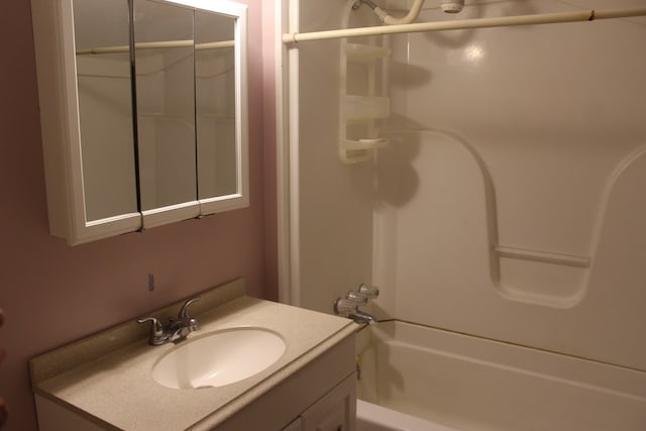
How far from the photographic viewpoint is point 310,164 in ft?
6.61

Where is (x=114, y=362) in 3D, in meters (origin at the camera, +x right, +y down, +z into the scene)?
(-0.53, 0.38, 1.39)

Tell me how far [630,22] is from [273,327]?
1.74m

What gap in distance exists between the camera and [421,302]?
100 inches

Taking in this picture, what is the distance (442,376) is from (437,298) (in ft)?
1.17

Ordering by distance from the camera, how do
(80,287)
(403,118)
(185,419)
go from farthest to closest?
(403,118) → (80,287) → (185,419)

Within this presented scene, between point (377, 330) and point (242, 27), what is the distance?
1.55 meters

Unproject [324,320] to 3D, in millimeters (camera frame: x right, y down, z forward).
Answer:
(5, 318, 1653)

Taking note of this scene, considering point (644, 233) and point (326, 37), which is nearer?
point (326, 37)

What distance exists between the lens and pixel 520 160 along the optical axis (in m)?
2.29

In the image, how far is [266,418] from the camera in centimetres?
130

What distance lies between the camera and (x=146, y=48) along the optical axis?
143cm

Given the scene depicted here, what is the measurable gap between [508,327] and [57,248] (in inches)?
72.3

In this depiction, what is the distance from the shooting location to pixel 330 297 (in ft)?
7.31

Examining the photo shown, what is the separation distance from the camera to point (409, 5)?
95.6 inches

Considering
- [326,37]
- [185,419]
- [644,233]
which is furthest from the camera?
[644,233]

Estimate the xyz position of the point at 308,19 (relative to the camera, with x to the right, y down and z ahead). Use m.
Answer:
(-0.05, -0.70, 1.94)

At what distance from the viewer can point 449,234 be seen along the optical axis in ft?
8.04

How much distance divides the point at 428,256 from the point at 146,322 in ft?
4.61

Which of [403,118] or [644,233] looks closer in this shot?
[644,233]

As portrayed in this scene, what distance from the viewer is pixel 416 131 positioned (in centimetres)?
246

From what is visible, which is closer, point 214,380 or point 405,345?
point 214,380

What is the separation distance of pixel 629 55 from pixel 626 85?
0.11 meters
